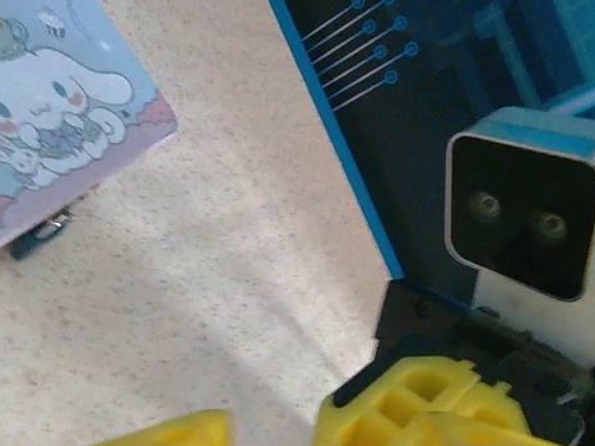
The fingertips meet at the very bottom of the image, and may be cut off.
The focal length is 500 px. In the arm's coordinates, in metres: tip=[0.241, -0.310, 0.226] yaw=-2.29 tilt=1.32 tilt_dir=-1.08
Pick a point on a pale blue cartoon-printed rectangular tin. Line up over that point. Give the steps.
Pale blue cartoon-printed rectangular tin: at (13, 102)
Spot straight below the gripper: left of the picture
Offset right in the picture ≈ -0.053 m (as if seen from straight overhead; perspective puts the point's pixel right of the landing spot)
Offset up in the picture ≈ 0.154 m
Picture right, in the arm's axes = (cos(yaw), sin(yaw)) = (cos(-2.29), sin(-2.29)) = (-0.659, -0.752)
Picture up, in the arm's axes = (-sin(yaw), cos(yaw)) = (0.752, -0.659)
Move = offset right * picture right + offset up * picture up = -0.053 * (-0.659, -0.752) + 0.154 * (0.752, -0.659) = (0.151, -0.062) m
New position = tip + move = (0.241, -0.310) + (0.151, -0.062) = (0.392, -0.372) m
Distance to move = sqrt(0.151^2 + (-0.062)^2) = 0.163 m
Lined up before moving (within 0.02 m)? 0.163 >= 0.02, so no
